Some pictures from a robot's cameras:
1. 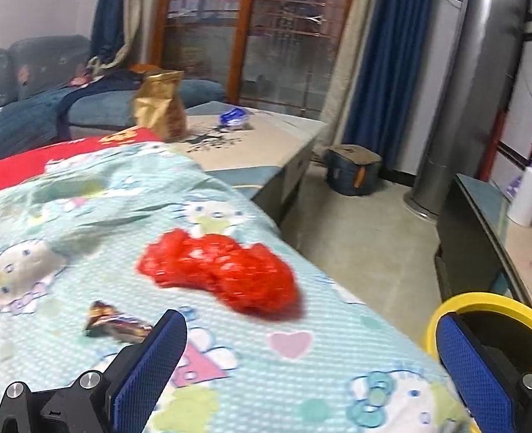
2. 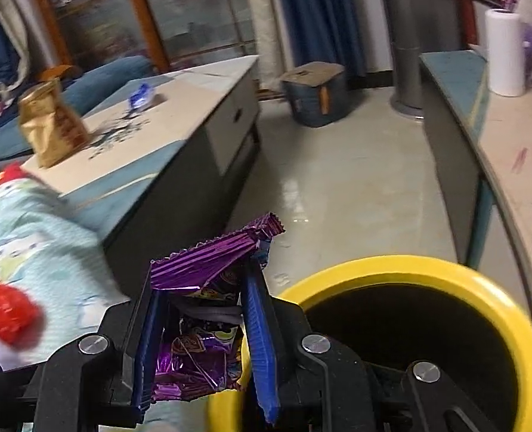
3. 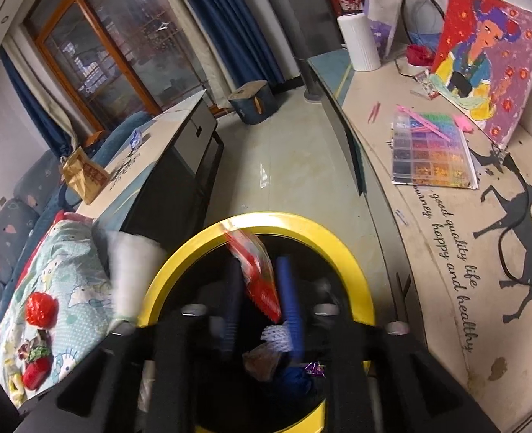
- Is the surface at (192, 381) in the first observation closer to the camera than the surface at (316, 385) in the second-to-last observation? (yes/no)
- No
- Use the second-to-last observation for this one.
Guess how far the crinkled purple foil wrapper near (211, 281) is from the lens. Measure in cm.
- Approx. 11.2 cm
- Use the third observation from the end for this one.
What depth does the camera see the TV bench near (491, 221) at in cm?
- Approx. 78.2 cm
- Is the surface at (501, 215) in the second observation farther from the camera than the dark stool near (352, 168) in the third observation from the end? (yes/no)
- No
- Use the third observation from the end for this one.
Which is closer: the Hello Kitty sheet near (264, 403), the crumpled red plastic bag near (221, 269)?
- The Hello Kitty sheet
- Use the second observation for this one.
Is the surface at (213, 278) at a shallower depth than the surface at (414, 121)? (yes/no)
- Yes
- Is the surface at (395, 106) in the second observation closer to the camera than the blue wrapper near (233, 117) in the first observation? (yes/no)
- No
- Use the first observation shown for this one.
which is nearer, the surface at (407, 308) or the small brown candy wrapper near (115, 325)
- The small brown candy wrapper near (115, 325)
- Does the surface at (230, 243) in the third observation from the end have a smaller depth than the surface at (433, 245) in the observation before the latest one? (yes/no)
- Yes
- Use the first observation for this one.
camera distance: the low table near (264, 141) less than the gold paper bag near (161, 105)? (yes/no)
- No
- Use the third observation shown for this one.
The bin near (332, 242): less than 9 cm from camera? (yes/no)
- No
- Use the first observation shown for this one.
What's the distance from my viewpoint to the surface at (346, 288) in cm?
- Approx. 113.1 cm
